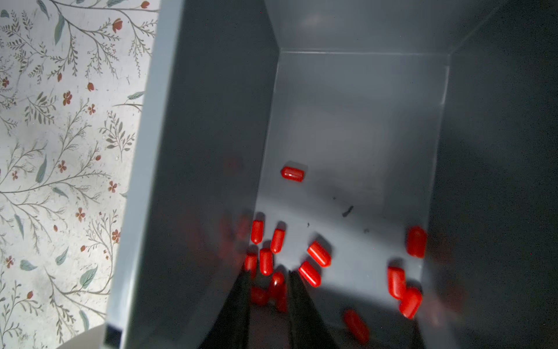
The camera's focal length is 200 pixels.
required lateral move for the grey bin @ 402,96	right
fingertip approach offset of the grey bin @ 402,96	9.4 centimeters
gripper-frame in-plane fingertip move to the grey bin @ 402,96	9.8 centimeters right and 6.9 centimeters up
